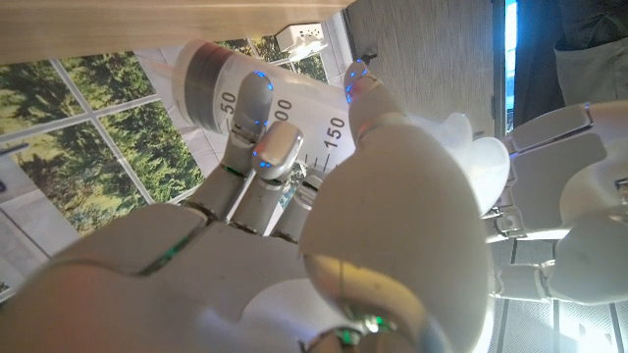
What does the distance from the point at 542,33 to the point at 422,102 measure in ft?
2.191

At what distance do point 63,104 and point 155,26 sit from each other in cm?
20.0

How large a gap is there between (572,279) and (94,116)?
650 mm

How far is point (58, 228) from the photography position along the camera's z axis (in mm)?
380

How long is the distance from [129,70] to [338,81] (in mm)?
600

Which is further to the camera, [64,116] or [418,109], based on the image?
[418,109]

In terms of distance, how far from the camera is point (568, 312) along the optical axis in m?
1.265

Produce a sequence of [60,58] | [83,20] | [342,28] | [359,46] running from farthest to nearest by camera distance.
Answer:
1. [359,46]
2. [342,28]
3. [60,58]
4. [83,20]

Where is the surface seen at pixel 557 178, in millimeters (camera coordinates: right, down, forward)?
(173, -3, 158)

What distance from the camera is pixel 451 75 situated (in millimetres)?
1511

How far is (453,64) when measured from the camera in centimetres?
148.2

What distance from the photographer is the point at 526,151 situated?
176mm

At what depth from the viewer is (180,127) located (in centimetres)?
49.3

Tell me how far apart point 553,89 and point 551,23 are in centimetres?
31.3

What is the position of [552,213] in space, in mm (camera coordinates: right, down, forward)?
(170, 19, 159)

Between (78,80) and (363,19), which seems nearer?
(78,80)

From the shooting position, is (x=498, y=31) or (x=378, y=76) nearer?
(x=498, y=31)

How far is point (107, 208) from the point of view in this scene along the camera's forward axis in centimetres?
42.1

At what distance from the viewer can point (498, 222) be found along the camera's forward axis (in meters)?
0.191

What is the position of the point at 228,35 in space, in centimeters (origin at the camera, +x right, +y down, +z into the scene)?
(-21.7, -33.2, 53.2)

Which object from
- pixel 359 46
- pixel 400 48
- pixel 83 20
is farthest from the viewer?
pixel 359 46

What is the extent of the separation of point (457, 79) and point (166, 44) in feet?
5.553

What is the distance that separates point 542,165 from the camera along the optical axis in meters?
0.166
